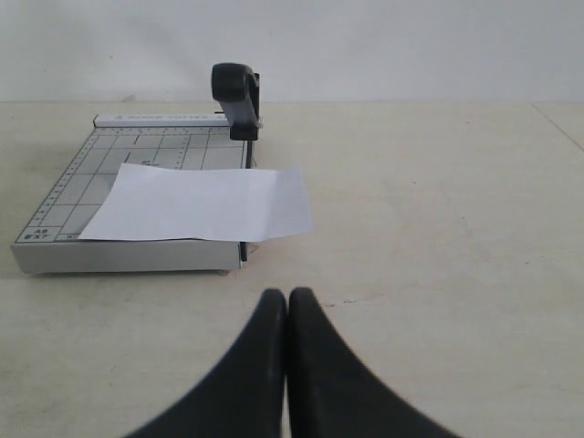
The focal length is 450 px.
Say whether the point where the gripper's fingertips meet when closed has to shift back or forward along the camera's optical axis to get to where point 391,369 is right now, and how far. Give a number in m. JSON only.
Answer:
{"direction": "forward", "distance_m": 0.191}

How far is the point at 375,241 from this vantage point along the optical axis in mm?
417

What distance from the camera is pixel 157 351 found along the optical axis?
32.1cm

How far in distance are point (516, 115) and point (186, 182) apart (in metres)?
0.471

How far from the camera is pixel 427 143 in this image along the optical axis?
0.567m

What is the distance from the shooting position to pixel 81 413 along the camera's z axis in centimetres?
28.5

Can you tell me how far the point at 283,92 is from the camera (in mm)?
668

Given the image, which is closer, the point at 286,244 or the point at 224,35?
the point at 286,244

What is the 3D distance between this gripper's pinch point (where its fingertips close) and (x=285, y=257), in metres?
0.279

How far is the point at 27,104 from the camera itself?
66.1 cm

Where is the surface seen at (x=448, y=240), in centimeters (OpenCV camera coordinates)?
(14.9, 4.3, 41.8)

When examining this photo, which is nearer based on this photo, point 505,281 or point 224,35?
point 505,281

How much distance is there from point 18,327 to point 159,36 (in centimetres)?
42.3

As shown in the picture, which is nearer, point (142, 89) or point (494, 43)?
point (494, 43)

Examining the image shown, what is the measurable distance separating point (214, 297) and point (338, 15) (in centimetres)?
42.1

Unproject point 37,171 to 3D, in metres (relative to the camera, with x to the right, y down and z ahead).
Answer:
(-0.281, -0.025, 0.513)

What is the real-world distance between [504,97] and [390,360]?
504 millimetres

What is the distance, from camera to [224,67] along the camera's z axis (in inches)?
12.09

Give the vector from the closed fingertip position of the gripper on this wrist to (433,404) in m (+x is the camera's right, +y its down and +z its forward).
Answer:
(0.093, 0.101, 0.171)

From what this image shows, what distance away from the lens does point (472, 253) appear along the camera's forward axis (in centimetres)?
40.4

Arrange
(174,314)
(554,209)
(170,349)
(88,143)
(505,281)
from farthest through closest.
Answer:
(88,143) > (554,209) > (505,281) > (174,314) > (170,349)

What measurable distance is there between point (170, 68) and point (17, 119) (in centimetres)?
21.6

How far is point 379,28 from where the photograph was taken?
0.613 meters

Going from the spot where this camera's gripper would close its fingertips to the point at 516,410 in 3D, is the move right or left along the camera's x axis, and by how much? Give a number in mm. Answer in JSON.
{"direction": "right", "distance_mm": 145}

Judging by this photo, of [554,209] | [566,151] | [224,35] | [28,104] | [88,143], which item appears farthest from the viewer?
[28,104]

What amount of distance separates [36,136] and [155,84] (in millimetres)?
174

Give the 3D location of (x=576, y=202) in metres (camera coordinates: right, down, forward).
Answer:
(0.295, 0.009, 0.465)
